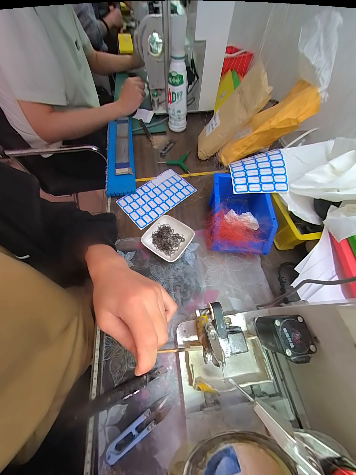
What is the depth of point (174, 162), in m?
0.484
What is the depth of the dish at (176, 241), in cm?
35.9
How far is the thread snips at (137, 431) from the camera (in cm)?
22.5
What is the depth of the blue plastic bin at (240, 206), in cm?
35.6
